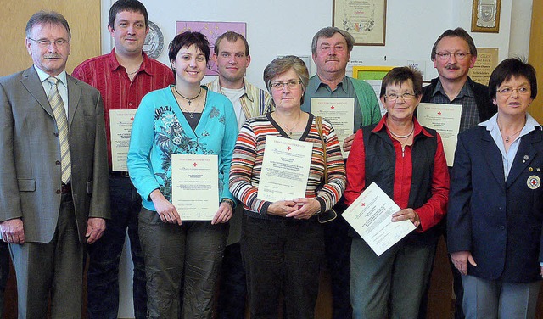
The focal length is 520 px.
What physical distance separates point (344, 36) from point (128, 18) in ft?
4.04

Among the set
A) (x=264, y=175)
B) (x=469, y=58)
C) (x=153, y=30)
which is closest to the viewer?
(x=264, y=175)

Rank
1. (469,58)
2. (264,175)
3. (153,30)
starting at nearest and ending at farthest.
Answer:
(264,175)
(469,58)
(153,30)

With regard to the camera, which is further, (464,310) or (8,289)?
(8,289)

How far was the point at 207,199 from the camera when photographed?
2.50m

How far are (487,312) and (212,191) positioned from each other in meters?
1.41

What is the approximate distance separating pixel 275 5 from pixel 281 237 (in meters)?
1.98

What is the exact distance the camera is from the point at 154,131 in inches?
99.0

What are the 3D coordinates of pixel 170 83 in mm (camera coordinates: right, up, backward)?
(-600, 449, -3068)

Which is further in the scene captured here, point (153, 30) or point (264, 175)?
point (153, 30)

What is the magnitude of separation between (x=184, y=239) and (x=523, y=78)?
1.77 m

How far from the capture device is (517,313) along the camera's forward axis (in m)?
2.37

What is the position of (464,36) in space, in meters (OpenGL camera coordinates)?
(1.09, 0.69, -2.92)

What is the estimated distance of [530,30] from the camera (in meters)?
3.92

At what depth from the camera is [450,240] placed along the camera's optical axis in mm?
2480

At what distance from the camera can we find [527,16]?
13.0 feet

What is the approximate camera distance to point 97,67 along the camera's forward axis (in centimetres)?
295

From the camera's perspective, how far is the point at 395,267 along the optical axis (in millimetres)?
2592

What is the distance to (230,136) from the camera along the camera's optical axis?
2613 millimetres

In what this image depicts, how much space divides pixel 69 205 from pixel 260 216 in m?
0.95

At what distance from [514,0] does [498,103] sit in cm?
191

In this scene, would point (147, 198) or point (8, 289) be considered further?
point (8, 289)

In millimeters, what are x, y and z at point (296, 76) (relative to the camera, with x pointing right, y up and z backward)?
(121, 399, -2502)
